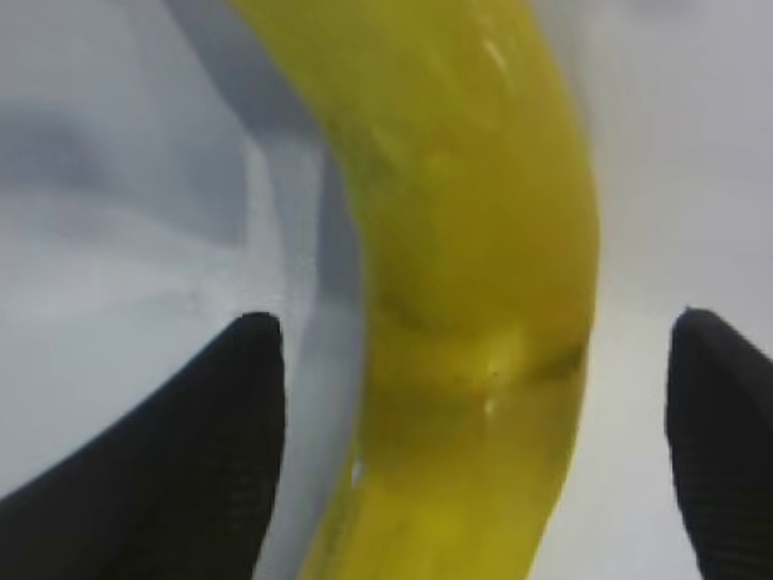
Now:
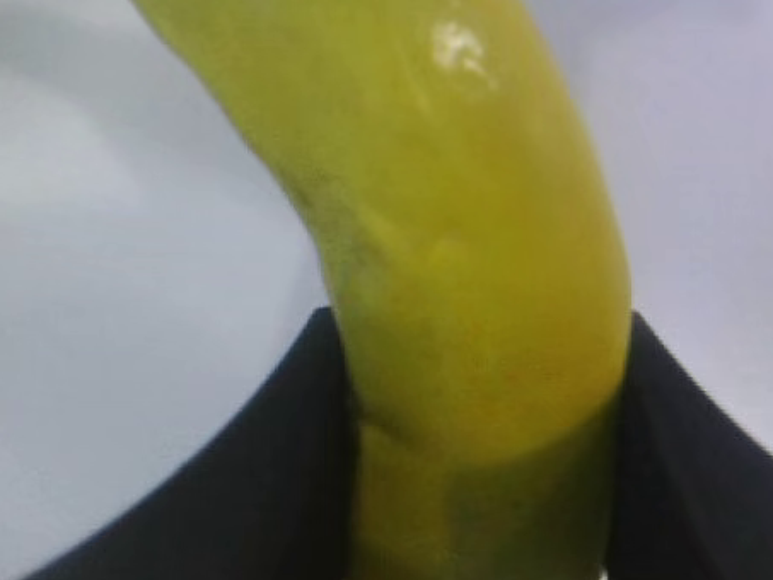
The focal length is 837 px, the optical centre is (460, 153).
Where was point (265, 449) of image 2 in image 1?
on the gripper
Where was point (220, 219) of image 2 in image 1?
out of view
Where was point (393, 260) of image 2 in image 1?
moved
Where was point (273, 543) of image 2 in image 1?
on the gripper
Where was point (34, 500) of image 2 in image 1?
out of view
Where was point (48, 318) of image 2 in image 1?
out of view
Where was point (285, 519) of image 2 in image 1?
on the gripper
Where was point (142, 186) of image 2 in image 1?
out of view
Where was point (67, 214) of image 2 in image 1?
out of view
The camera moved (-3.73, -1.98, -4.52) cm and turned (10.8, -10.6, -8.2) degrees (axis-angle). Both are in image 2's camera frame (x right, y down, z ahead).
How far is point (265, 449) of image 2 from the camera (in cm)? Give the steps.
In image 1: it moves with the camera, so can't triangulate
Estimated depth ≈ 8.3 cm
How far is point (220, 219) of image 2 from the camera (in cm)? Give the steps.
In image 1: out of view, so can't triangulate
Estimated depth ≈ 18.7 cm
